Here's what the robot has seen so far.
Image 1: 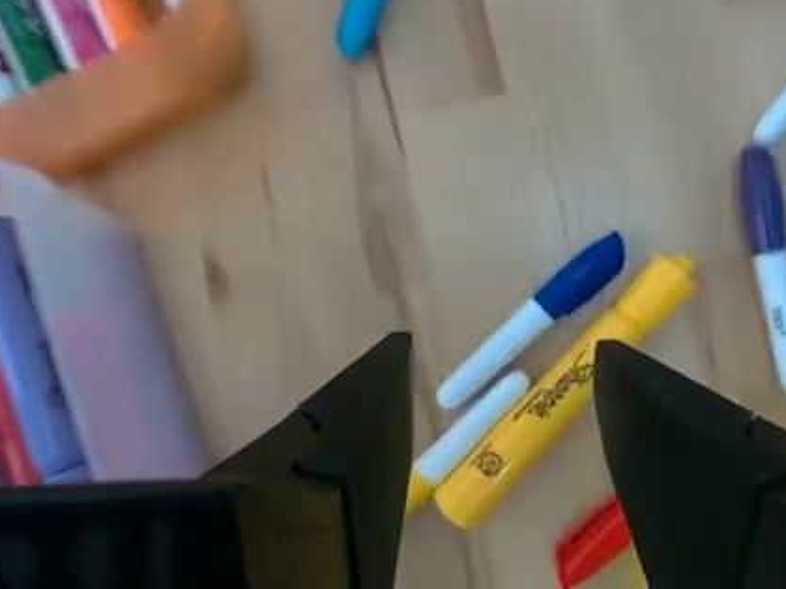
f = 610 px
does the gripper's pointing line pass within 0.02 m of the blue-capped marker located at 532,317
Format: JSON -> {"value": false}
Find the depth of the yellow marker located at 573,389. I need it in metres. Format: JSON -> {"value_m": 0.212}
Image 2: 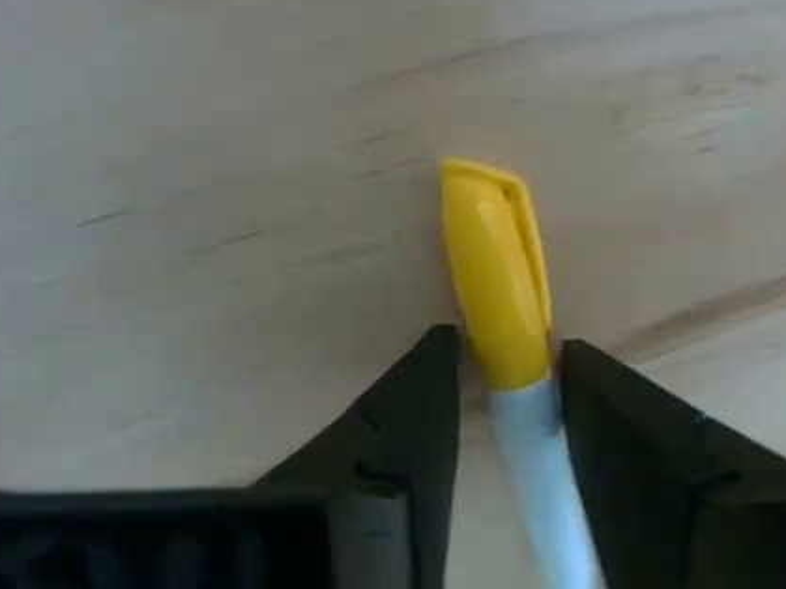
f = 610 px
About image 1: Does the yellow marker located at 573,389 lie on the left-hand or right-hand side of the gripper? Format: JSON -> {"value": "right"}
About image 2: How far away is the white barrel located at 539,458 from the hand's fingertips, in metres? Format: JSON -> {"value_m": 0.017}
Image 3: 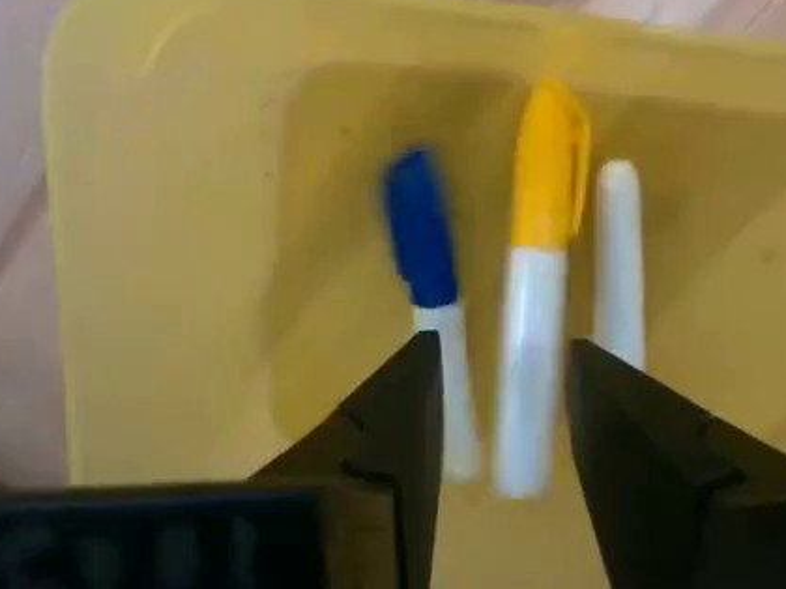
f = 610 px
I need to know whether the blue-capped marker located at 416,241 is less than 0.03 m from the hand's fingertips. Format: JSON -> {"value": false}
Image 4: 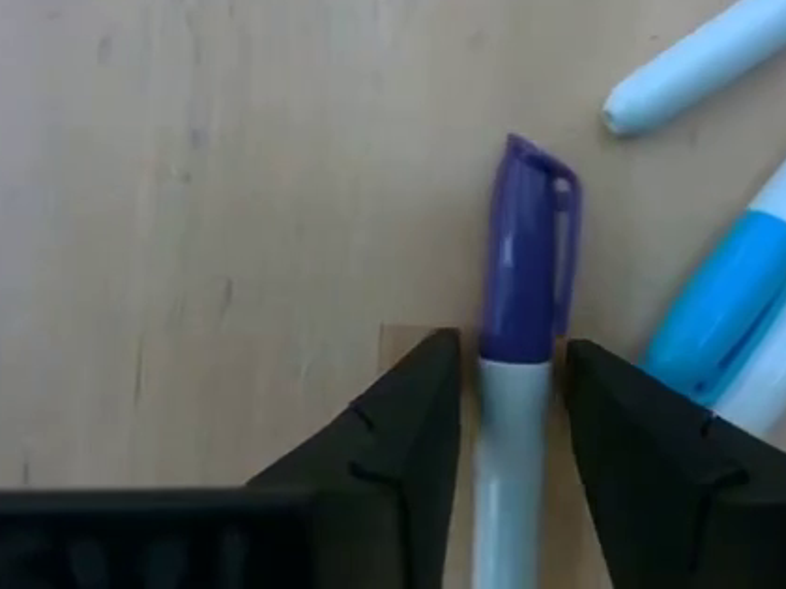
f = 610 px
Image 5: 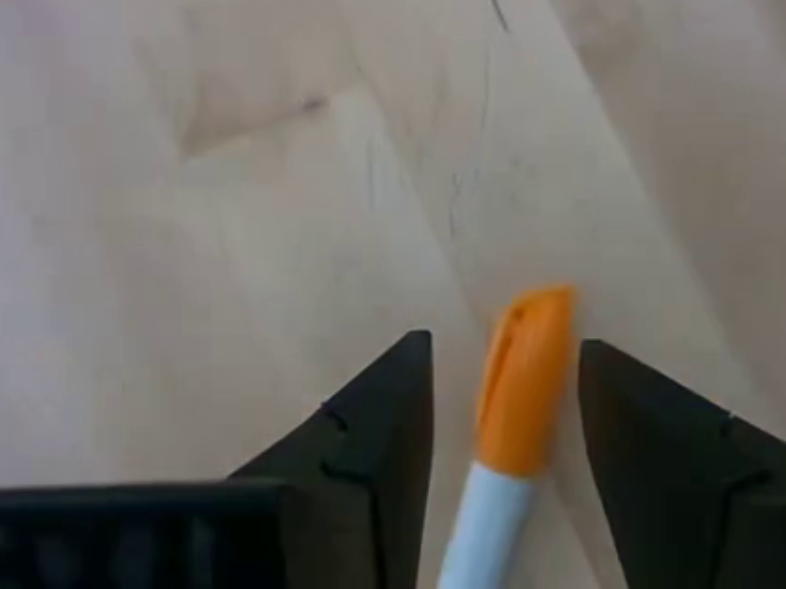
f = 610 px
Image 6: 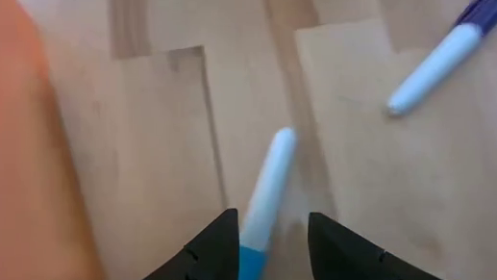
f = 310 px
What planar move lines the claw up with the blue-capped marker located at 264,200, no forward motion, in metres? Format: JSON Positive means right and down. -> {"right_m": -0.004, "down_m": -0.002}
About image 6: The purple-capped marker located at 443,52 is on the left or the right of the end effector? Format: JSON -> {"value": "right"}
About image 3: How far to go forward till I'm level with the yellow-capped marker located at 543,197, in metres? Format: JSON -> {"value_m": 0.018}
